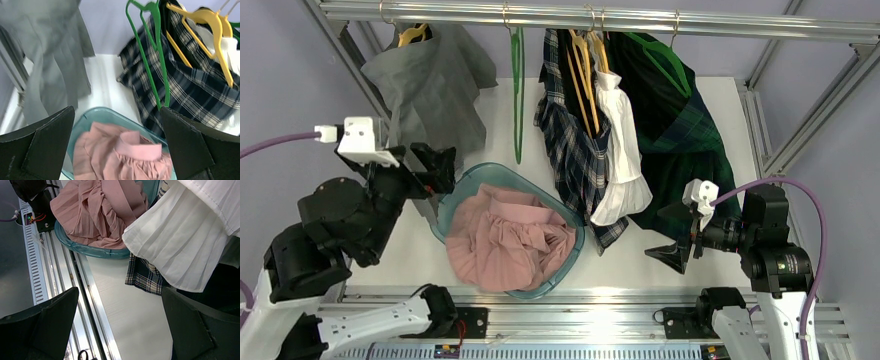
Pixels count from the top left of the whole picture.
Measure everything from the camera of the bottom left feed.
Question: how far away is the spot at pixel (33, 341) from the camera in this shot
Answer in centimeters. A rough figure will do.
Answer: 7

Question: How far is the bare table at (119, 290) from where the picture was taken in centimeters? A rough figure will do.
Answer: 40

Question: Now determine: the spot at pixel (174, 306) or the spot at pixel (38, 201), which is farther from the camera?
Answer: spot at pixel (38, 201)

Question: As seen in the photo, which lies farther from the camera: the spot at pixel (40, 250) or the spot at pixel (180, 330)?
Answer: spot at pixel (40, 250)

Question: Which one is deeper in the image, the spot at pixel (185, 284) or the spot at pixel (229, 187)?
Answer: spot at pixel (185, 284)

